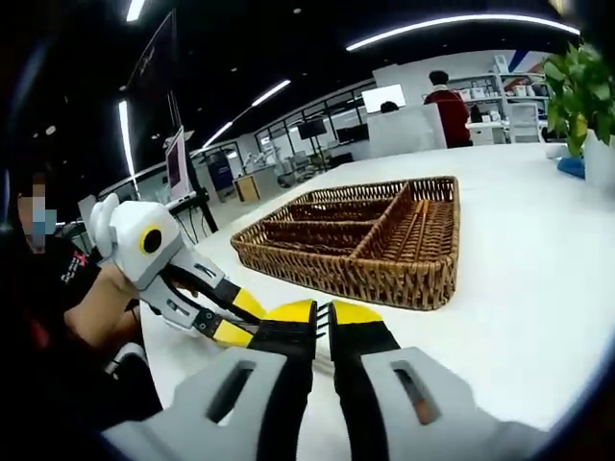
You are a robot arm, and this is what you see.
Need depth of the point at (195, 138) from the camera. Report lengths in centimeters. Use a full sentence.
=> The point at (195, 138) has a depth from the camera of 476 centimeters.
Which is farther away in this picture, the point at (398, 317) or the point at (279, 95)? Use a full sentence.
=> Between the point at (279, 95) and the point at (398, 317), the one that lies farther from the camera is the point at (279, 95).
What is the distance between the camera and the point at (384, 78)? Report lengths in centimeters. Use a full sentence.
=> The z-distance from the camera to the point at (384, 78) is 349 centimeters.
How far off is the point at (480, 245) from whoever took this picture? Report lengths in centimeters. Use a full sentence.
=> Seen from the camera, the point at (480, 245) lies at a depth of 19 centimeters.
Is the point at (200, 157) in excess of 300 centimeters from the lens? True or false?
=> true
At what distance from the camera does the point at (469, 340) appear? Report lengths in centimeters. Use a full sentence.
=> The camera sees the point at (469, 340) at a depth of 10 centimeters.
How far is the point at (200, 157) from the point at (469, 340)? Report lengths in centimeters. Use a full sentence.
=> The point at (469, 340) lies at a distance from the point at (200, 157) of about 636 centimeters.
